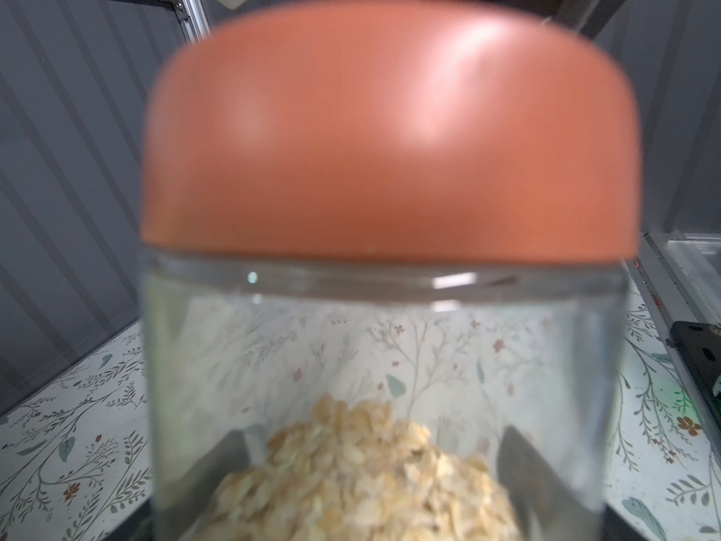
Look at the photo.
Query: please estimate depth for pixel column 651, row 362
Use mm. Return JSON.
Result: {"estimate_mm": 292}
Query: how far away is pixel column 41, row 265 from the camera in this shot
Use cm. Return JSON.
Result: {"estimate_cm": 43.8}
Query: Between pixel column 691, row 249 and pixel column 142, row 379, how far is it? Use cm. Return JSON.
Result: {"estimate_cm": 78.0}
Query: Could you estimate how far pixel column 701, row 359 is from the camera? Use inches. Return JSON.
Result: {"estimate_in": 10.8}
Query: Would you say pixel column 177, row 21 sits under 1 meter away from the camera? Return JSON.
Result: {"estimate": true}
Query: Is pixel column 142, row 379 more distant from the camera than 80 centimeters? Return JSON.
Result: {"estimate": false}
